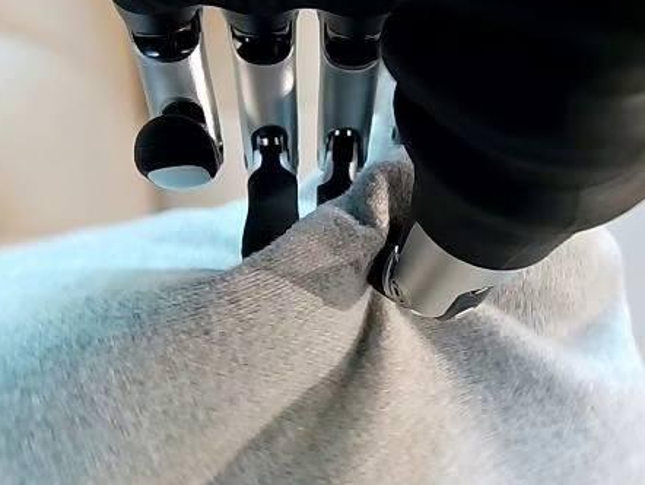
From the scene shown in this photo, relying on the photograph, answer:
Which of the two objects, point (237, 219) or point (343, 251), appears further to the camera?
point (237, 219)

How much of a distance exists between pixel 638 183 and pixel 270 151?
3.96 inches

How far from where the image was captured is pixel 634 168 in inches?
2.19

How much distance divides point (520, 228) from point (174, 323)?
0.06 meters

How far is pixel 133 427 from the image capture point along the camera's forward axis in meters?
0.09

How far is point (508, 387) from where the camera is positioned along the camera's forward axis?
0.351 feet

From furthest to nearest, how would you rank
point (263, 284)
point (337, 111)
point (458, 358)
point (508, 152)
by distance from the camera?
1. point (337, 111)
2. point (458, 358)
3. point (263, 284)
4. point (508, 152)

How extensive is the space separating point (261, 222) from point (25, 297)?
5.6 cm

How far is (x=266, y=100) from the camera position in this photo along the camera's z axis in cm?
13.4

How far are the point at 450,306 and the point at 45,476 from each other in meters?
0.09

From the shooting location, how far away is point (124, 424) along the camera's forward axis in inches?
3.39

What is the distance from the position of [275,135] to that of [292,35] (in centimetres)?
2.8

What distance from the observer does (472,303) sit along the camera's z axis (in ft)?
0.31

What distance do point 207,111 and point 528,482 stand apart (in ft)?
0.42

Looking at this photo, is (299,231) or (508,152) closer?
(508,152)

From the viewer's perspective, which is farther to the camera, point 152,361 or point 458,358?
point 458,358

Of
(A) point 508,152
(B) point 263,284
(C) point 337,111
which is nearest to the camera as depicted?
(A) point 508,152

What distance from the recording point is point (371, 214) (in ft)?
0.31

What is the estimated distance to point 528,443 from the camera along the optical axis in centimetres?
10.5

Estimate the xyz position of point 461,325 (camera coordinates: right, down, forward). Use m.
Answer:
(0.032, 0.019, 0.108)

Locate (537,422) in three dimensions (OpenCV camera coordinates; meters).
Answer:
(0.049, 0.041, 0.106)

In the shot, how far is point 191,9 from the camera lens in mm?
108

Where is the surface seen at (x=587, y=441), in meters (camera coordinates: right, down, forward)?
(0.061, 0.046, 0.108)
